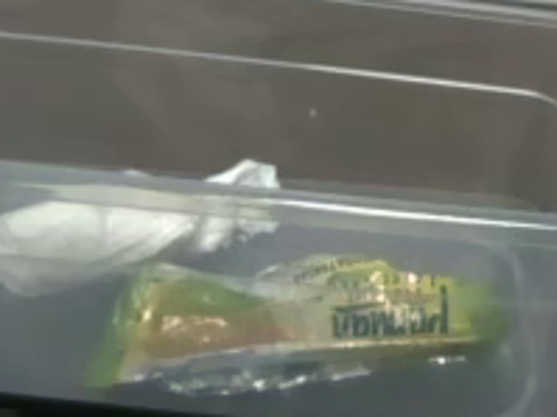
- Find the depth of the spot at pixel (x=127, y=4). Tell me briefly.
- About 0.350m from the camera.
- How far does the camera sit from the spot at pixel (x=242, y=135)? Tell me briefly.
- Estimated at 0.381m.
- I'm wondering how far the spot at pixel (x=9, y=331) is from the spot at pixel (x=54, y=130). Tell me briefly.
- I'd say 0.119m.
